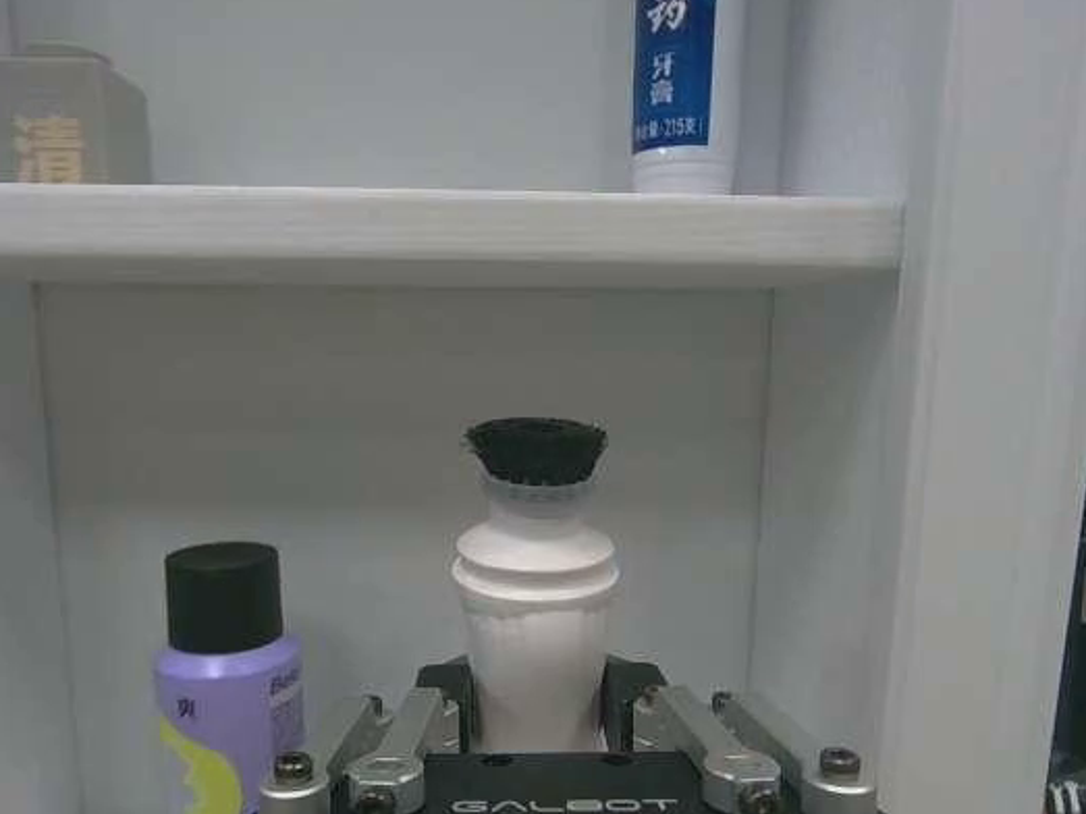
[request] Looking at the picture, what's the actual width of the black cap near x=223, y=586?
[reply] about 32 mm
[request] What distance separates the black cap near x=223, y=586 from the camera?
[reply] about 241 mm
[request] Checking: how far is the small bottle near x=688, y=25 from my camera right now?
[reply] about 251 mm
